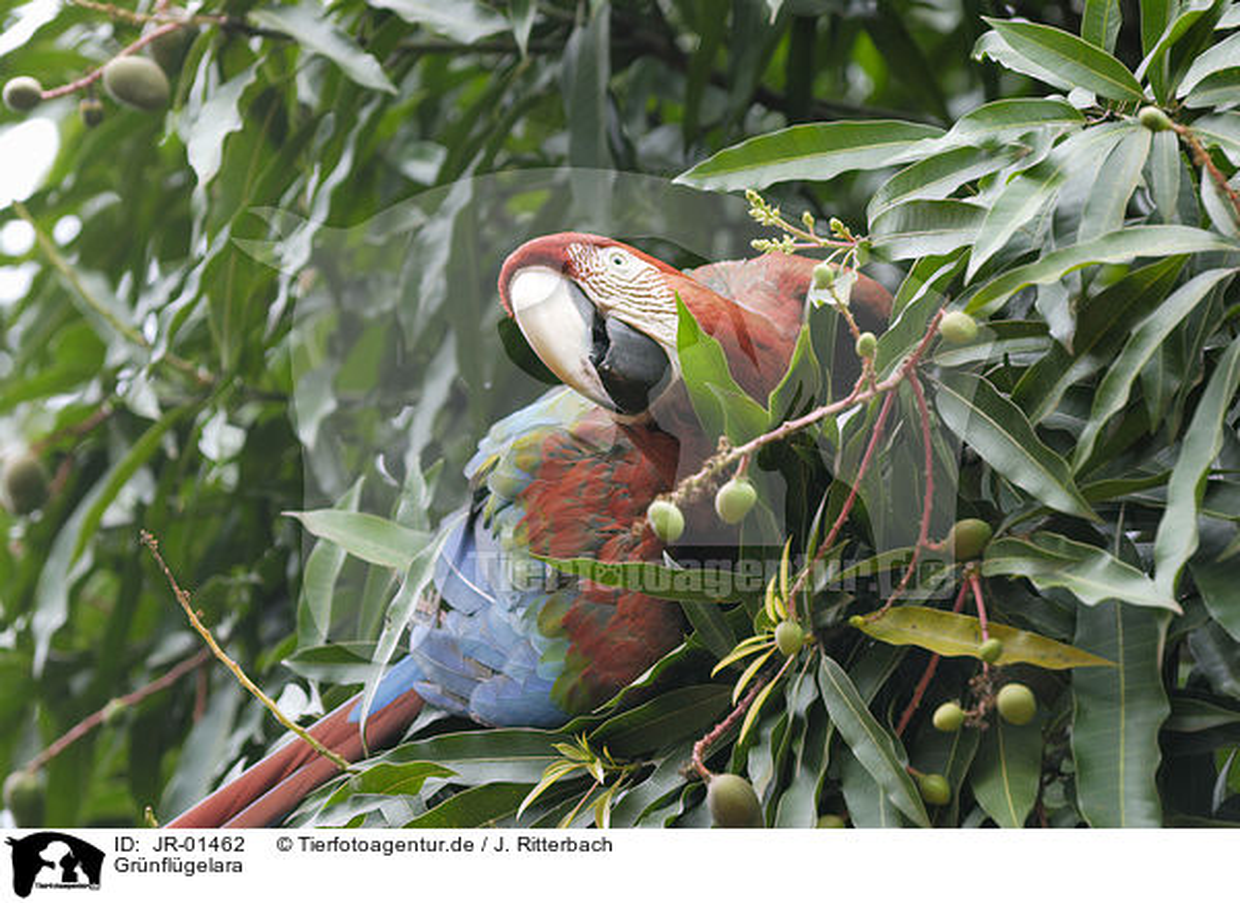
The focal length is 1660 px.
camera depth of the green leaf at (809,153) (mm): 1111
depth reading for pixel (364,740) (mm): 1167
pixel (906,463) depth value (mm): 1027
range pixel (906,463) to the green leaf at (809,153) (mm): 229
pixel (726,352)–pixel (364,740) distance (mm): 386
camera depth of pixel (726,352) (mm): 1034
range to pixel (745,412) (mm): 1002
